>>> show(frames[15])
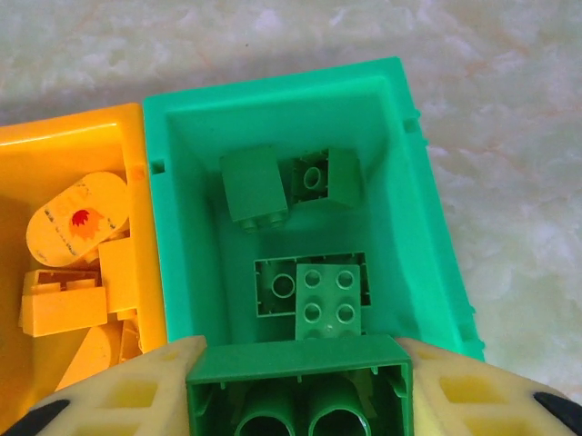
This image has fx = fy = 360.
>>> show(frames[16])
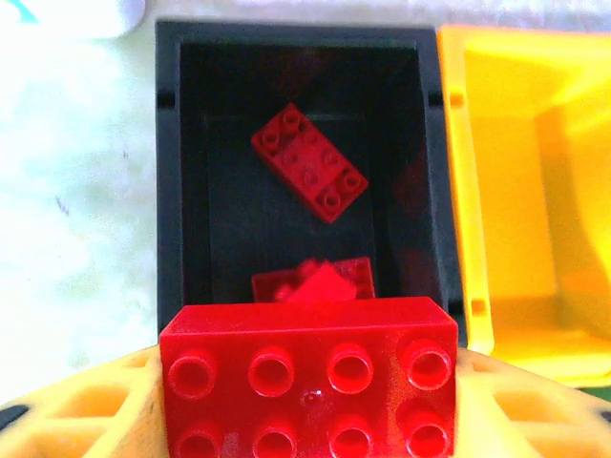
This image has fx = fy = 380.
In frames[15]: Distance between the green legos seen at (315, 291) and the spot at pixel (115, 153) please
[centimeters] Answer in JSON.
{"result_cm": 12.5}
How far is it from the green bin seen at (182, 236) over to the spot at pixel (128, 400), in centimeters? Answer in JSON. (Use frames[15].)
{"result_cm": 9.2}
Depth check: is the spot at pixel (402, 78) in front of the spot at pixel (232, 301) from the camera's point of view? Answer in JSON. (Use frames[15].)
{"result": true}
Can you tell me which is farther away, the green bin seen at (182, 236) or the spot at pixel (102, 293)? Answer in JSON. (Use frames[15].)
{"result": "spot at pixel (102, 293)"}
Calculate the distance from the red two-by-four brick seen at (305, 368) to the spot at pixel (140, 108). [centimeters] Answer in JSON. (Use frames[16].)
{"result_cm": 20.2}
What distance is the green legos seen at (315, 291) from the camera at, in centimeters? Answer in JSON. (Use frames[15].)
{"result_cm": 17.4}
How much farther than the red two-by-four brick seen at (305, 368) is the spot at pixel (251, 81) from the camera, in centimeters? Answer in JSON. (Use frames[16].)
{"result_cm": 10.8}
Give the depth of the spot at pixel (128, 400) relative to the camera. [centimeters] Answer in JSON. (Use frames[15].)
{"result_cm": 6.2}
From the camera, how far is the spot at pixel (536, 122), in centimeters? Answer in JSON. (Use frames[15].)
{"result_cm": 23.6}
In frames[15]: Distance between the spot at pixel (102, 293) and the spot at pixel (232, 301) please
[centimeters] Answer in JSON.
{"result_cm": 7.1}
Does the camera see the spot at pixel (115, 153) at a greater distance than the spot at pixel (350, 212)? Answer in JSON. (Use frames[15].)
{"result": false}
